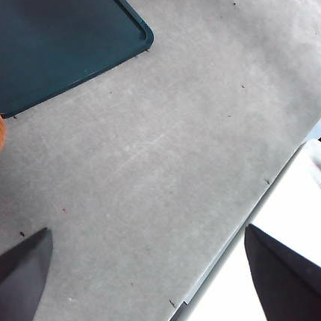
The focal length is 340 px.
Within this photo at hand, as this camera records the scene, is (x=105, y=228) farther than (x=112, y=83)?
No

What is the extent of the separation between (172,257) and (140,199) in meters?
0.069

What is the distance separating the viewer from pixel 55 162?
1.136 feet

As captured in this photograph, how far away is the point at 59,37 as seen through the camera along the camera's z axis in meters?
0.415

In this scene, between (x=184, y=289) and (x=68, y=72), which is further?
(x=68, y=72)

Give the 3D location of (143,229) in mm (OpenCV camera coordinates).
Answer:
(-19, 73, 359)

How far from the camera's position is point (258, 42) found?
0.614 metres

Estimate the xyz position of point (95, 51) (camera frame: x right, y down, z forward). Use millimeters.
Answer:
(-84, -139, 430)

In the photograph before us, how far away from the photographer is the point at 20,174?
32.6cm

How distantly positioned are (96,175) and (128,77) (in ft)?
0.494

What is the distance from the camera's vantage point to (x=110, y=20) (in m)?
0.468

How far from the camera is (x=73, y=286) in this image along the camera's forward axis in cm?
30.6

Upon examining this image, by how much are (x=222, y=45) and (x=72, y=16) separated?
0.819 ft

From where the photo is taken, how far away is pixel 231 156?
46.3 cm

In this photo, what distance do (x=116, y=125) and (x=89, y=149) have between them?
0.162ft

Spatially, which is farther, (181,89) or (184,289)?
(181,89)

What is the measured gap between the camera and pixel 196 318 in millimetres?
346

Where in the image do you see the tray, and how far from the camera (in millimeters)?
[32,34], 399 millimeters
